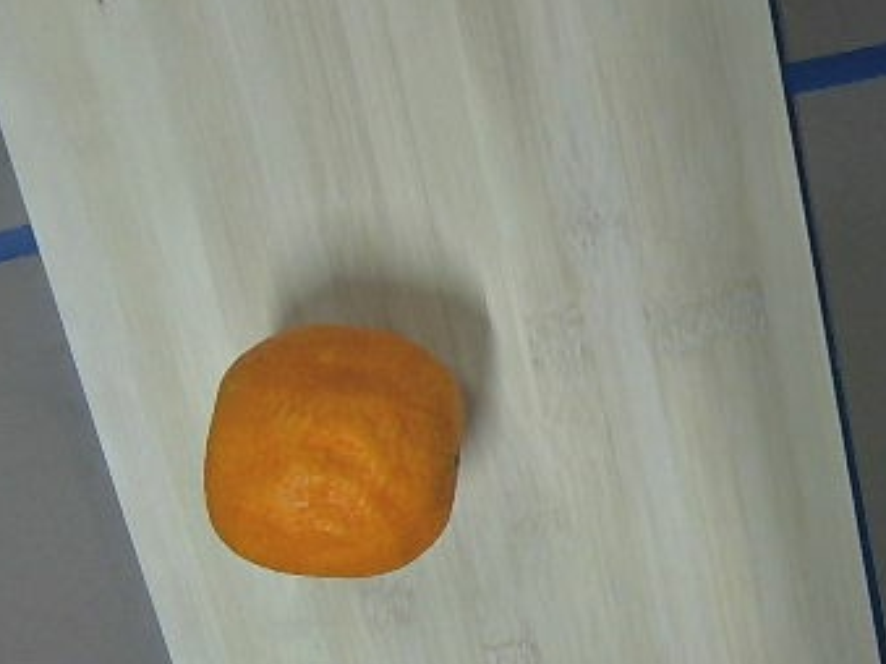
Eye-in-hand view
Along the camera's viewing axis, the orange is 329 mm out.
Width-wise, the orange comes in at 70 mm.
